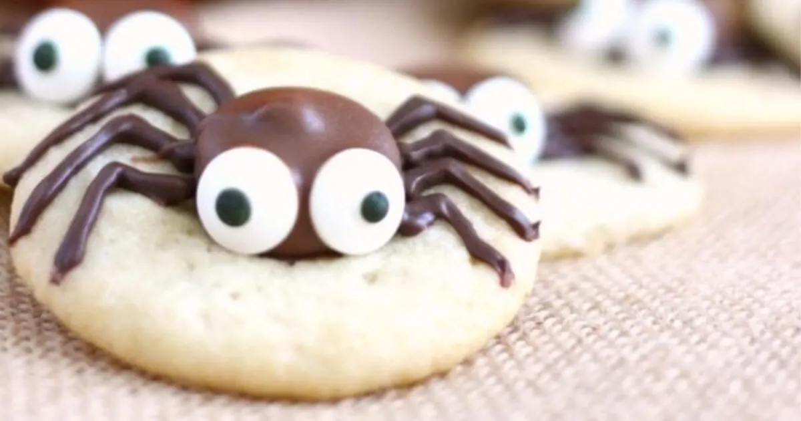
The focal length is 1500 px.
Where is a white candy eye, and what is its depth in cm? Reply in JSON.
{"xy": [247, 200], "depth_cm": 17.2}
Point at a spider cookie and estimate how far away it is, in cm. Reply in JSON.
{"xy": [276, 224], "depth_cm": 17.4}
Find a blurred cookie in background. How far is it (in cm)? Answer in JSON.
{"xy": [580, 160], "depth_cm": 23.5}
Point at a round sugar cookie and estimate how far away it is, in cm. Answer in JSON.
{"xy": [263, 297], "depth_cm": 17.2}
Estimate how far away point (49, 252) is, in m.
0.176
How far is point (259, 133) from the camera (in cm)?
17.7
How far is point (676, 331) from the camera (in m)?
0.186
